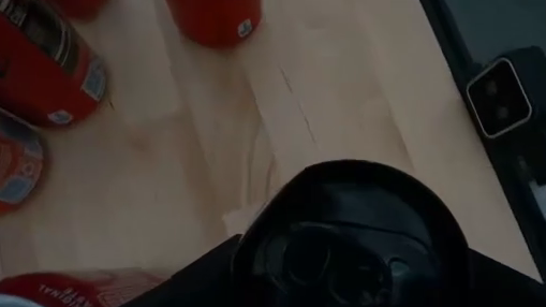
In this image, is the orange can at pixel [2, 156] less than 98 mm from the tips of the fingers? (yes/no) no
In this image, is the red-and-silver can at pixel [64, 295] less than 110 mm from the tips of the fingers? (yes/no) yes
